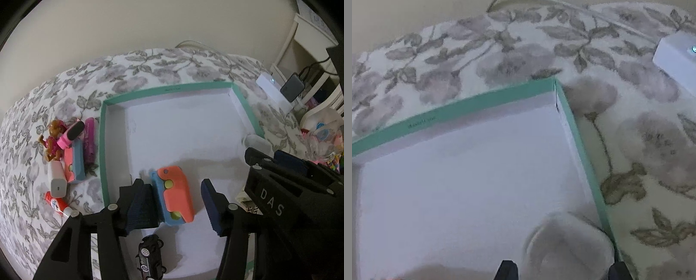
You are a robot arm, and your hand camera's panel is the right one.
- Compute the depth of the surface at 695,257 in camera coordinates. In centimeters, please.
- The camera is 14.2 cm from the surface at 695,257.
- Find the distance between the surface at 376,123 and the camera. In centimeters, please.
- 25.4 cm.
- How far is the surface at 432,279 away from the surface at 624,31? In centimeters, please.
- Estimated: 31.7 cm.
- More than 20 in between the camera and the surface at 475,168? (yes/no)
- no
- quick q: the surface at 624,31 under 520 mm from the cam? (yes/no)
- yes
